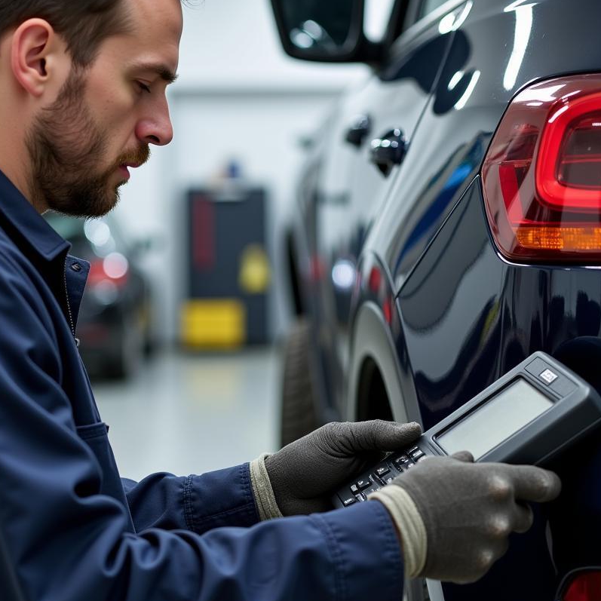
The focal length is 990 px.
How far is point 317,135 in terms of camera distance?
2847 mm

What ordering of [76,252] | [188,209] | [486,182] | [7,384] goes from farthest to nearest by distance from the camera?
[188,209] > [76,252] > [486,182] > [7,384]

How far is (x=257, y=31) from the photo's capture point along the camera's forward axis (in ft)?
32.8

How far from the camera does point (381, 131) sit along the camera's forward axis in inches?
67.4

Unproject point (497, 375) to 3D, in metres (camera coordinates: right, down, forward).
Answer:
(0.21, 0.08, 1.08)

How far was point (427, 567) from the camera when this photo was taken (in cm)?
95

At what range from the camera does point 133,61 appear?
3.45 ft

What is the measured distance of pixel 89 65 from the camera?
1019mm

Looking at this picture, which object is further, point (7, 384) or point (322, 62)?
point (322, 62)

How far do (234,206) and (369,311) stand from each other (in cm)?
833

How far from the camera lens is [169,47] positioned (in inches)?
43.1

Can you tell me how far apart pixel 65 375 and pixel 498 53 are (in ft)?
2.05

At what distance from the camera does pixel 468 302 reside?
3.66 ft

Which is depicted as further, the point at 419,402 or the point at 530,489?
the point at 419,402

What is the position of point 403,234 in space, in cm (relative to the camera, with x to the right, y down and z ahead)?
(14, -9, 135)

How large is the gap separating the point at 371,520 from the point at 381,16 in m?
10.2

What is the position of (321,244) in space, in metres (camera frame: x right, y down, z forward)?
(0.05, -0.13, 2.35)

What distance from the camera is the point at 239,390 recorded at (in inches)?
268

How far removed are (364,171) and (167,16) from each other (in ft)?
2.64

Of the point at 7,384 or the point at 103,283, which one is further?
the point at 103,283

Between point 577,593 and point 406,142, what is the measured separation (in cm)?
71

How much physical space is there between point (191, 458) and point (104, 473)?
3.55 metres

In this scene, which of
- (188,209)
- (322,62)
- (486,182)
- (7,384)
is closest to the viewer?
(7,384)
